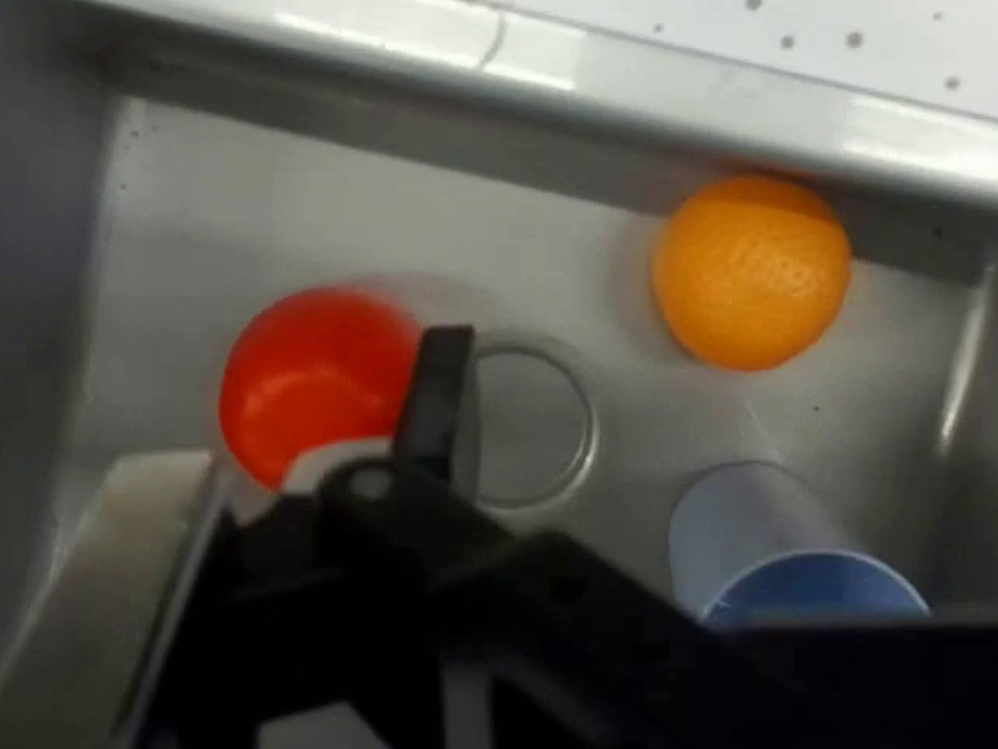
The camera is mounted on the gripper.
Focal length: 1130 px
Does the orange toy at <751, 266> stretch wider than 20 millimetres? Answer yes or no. Yes
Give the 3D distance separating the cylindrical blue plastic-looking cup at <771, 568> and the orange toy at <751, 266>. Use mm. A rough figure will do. Approximately 60 millimetres
